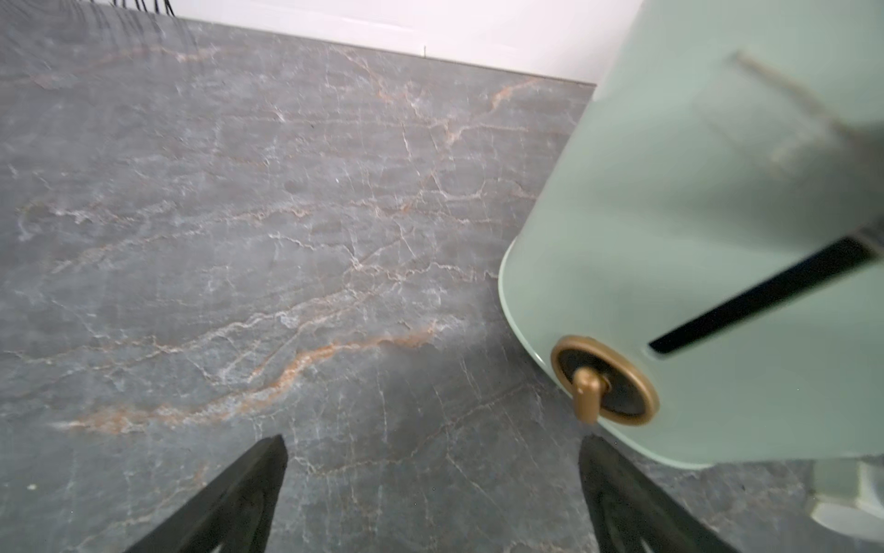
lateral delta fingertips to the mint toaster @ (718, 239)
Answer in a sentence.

Centering the tool tip on the mint toaster @ (718, 239) calls for a sideways translation of 62mm right.

